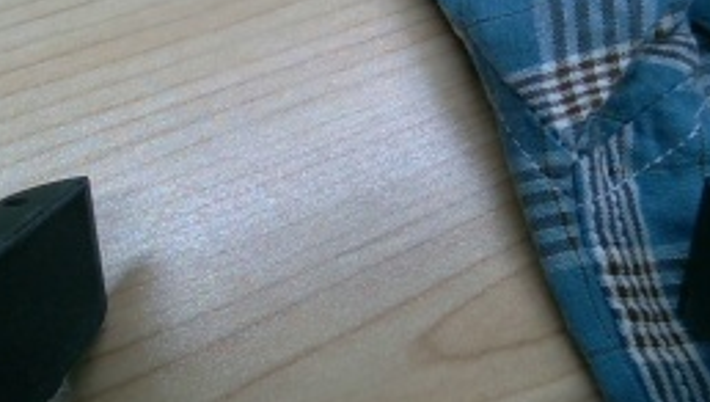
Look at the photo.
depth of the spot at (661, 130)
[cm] about 10.0 centimetres
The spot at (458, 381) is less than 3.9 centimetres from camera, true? no
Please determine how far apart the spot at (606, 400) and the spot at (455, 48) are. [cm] about 6.8 centimetres
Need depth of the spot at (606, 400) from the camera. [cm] about 9.3 centimetres
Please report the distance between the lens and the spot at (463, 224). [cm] about 10.4 centimetres
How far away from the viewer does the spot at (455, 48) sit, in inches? about 4.7 inches
